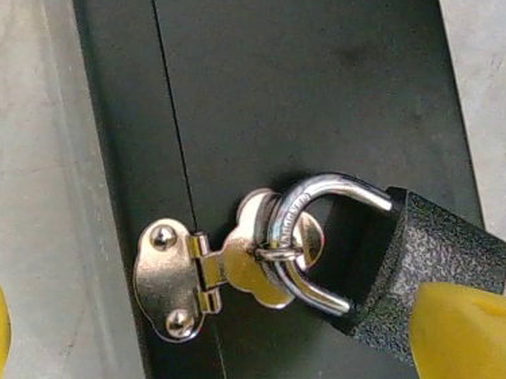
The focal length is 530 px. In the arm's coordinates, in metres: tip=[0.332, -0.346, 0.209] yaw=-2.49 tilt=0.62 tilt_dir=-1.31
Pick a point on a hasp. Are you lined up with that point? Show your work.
Hasp: pixel (173, 278)
Going straight down, the gripper lands at: (196, 298)
Error right in the image ~ -0.004 m
Error up in the image ~ 0.004 m
Image right, in the arm's axes = (cos(yaw), sin(yaw)) = (cos(-2.49), sin(-2.49)) = (-0.795, -0.606)
Image up, in the arm's axes = (-sin(yaw), cos(yaw)) = (0.606, -0.795)
Move = error right * image right + error up * image up = -0.004 * (-0.795, -0.606) + 0.004 * (0.606, -0.795) = (0.006, -0.001) m
Goal = tip + move = (0.332, -0.346) + (0.006, -0.001) = (0.338, -0.347) m
Length of the move = sqrt(0.006**2 + (-0.001)**2) = 0.006 m
Lined up (within 0.02 m)? 0.006 < 0.02, so yes
